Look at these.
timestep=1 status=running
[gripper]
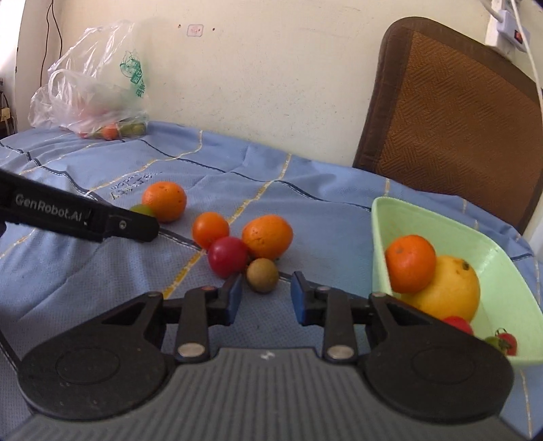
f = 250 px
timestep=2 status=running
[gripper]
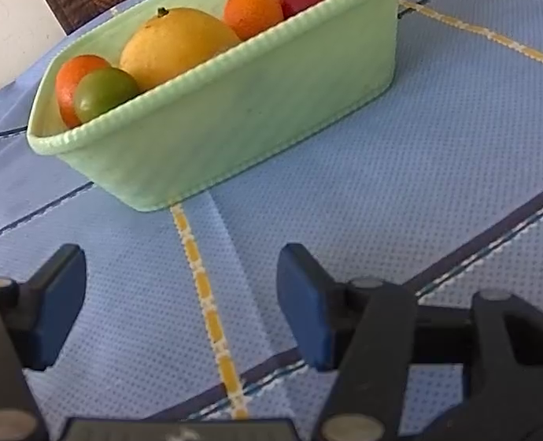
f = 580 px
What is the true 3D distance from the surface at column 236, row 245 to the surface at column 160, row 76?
About 8.2 cm

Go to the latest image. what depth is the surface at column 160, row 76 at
About 23.5 cm

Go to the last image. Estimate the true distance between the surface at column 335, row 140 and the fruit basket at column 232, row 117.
About 4.2 cm

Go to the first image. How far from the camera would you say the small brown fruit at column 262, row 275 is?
About 16.1 cm

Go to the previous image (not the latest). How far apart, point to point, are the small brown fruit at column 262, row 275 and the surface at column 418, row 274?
About 9.8 cm

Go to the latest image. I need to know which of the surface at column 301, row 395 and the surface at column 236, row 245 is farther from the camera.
The surface at column 236, row 245

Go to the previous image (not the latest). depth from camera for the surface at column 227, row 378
About 4.7 cm

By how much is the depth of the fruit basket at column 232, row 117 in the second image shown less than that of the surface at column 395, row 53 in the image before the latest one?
4.0 cm

